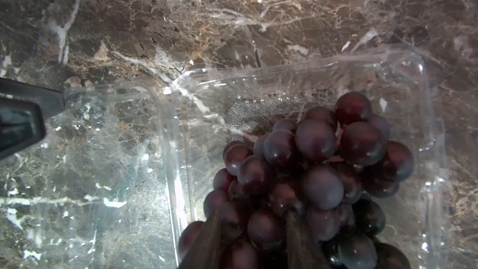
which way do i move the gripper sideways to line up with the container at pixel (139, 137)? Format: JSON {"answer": "left"}
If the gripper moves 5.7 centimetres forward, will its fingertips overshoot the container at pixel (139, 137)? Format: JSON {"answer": false}
